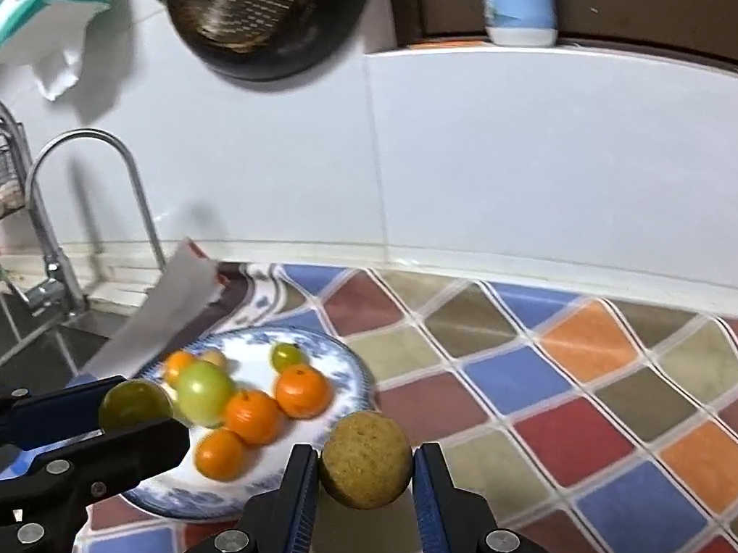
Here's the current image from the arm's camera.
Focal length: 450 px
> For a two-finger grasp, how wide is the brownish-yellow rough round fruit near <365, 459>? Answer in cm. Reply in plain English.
The physical width of the brownish-yellow rough round fruit near <365, 459> comes out to 2.4 centimetres.
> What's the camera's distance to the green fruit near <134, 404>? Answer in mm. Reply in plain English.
The distance from the camera to the green fruit near <134, 404> is 140 millimetres.
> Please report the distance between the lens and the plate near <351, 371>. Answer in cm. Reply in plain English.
Seen from the camera, the plate near <351, 371> lies at a depth of 35.0 centimetres.
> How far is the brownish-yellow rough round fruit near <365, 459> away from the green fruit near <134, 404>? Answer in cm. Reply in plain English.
The actual distance between the brownish-yellow rough round fruit near <365, 459> and the green fruit near <134, 404> is close to 8.6 centimetres.
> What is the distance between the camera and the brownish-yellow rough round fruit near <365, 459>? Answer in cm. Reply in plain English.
Along the camera's viewing axis, the brownish-yellow rough round fruit near <365, 459> is 11.1 centimetres out.
